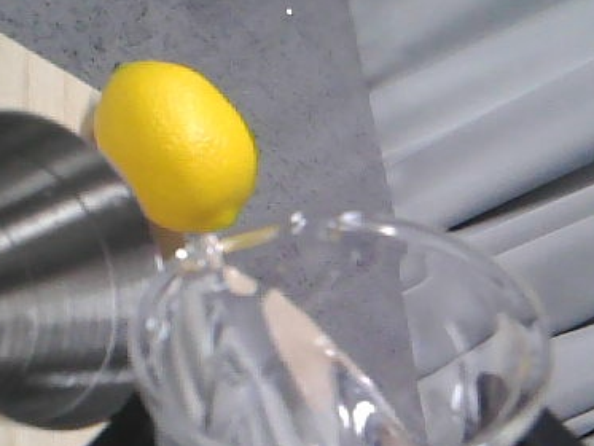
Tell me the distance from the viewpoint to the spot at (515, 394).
approx. 10.4cm
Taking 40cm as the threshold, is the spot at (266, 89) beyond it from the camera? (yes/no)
yes
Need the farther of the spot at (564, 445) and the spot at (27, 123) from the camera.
the spot at (27, 123)
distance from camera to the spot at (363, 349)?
approx. 11.1cm
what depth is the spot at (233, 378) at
approx. 11.0cm
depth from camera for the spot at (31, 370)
approx. 12.0cm
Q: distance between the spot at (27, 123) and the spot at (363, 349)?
approx. 5.9cm
